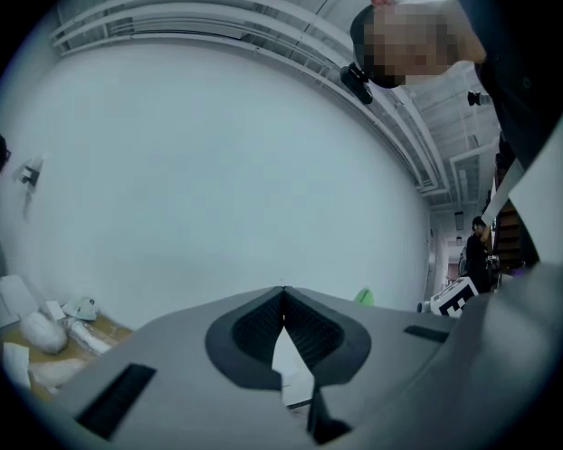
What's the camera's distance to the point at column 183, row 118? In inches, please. roughly 18.6 in
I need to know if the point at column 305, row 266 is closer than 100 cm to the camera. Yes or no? yes
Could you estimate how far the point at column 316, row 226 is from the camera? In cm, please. roughly 70.7 cm
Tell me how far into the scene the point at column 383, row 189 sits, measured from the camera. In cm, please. roughly 107.2 cm
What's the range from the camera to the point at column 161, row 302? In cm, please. roughly 38.9 cm
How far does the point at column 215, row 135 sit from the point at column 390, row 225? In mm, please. roughly 1473 mm
